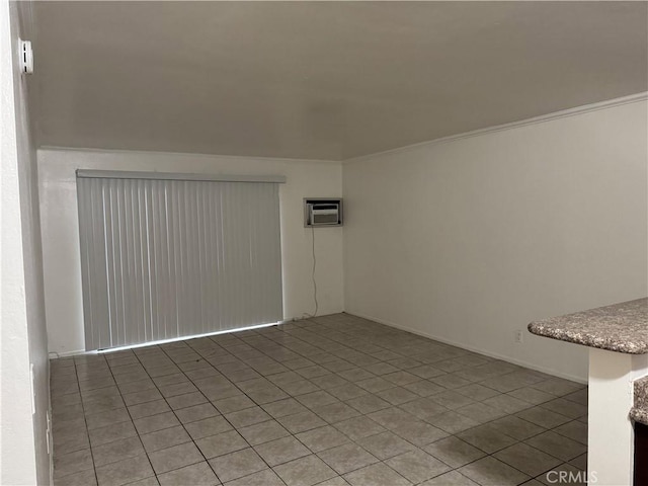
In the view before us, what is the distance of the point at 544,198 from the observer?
13.2 feet

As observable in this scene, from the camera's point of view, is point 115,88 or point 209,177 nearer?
point 115,88

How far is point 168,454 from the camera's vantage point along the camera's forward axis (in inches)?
111

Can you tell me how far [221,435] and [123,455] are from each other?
0.62 meters

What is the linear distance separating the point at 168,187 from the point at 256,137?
1524 mm

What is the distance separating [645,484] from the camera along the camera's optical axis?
1.35 meters

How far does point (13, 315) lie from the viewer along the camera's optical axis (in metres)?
0.83

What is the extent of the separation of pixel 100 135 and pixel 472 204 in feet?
12.7

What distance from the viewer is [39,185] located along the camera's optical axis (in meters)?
4.77

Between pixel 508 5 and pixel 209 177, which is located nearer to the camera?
pixel 508 5

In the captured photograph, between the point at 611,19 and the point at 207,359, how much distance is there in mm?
4424

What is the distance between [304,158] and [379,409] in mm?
3873

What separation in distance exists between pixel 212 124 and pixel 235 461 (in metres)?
2.78

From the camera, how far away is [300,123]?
4.03 metres

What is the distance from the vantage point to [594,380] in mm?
1409

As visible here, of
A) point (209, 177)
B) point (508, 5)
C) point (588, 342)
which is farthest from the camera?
point (209, 177)

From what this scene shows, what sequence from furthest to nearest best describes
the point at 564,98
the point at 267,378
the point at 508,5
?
the point at 267,378, the point at 564,98, the point at 508,5

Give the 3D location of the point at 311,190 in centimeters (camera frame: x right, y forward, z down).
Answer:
(-19, 658, -78)

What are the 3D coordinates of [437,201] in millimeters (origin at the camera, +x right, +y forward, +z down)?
(1333, 5148, -480)

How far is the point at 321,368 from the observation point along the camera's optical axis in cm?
443

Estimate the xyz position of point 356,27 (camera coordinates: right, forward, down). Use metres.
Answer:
(0.15, 2.05, -1.00)

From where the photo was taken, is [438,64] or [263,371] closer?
[438,64]

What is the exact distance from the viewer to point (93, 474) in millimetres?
2615
